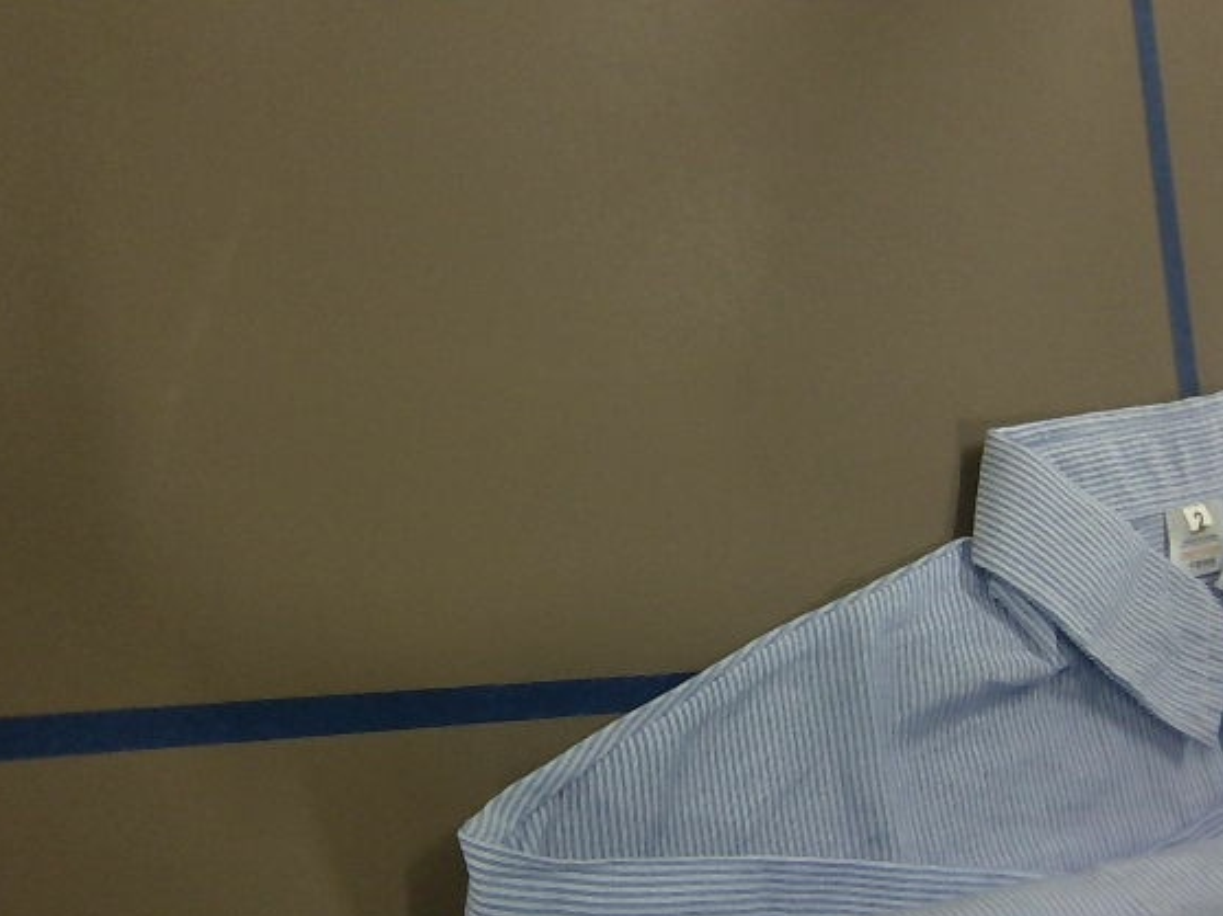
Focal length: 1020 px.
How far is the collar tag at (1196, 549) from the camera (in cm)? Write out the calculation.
True size ≈ 2.5 cm
Endpoints: (1196, 502), (1196, 575)
Size in the image = 575 − 502 = 73 px
Distance from the camera = focal length × true size / size in the image = 1020 × 2.5 / 73 = 34.9 cm
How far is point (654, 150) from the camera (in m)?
0.30
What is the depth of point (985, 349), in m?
0.33
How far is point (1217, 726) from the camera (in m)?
0.34
